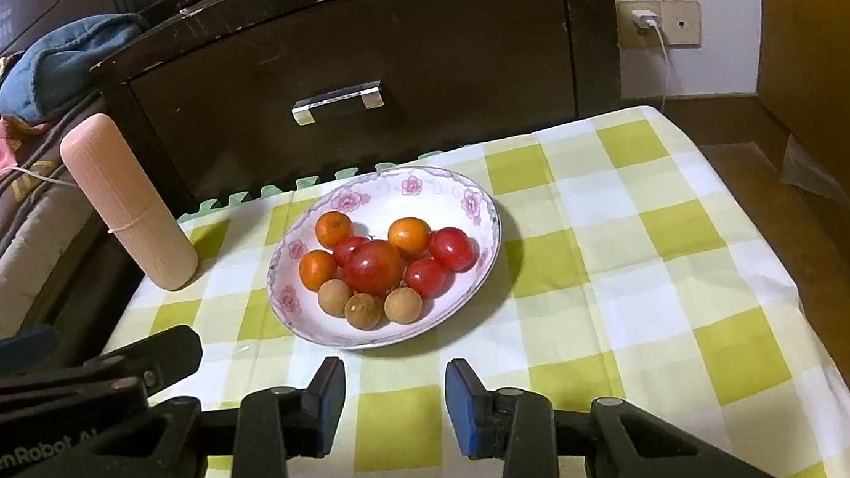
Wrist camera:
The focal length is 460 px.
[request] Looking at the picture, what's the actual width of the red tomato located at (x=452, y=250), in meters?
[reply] It measures about 0.036 m.
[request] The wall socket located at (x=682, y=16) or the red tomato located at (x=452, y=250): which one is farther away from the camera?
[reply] It would be the wall socket.
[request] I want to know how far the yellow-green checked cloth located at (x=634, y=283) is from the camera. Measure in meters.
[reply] Roughly 0.282 m.
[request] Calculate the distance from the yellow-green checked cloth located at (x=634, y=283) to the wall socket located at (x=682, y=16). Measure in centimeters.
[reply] Roughly 66.7 cm.
